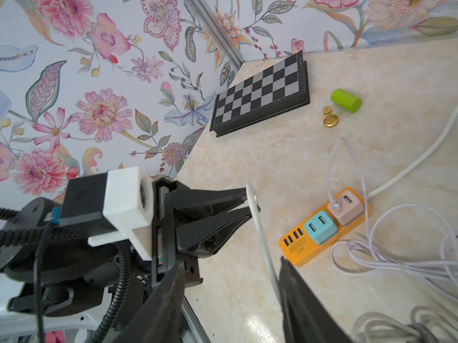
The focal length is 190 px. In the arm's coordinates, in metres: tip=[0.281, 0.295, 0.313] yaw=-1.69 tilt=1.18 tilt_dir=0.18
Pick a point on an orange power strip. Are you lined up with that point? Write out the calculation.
Orange power strip: at (303, 249)
Going straight down, the gripper lands at: (347, 299)
Gap right in the image ≈ -0.041 m
Gap up in the image ≈ 0.066 m
Image right, in the arm's axes = (cos(yaw), sin(yaw)) = (cos(-1.69), sin(-1.69)) = (-0.119, -0.993)
Image up, in the arm's axes = (-sin(yaw), cos(yaw)) = (0.993, -0.119)
Move = gap right × image right + gap up × image up = -0.041 × (-0.119, -0.993) + 0.066 × (0.993, -0.119) = (0.070, 0.033) m
New position = tip + move = (0.281, 0.295) + (0.070, 0.033) = (0.351, 0.328) m
Length of the move = √(0.070² + 0.033²) = 0.077 m
Lined up (within 0.02 m)? 0.077 ≥ 0.02, so no
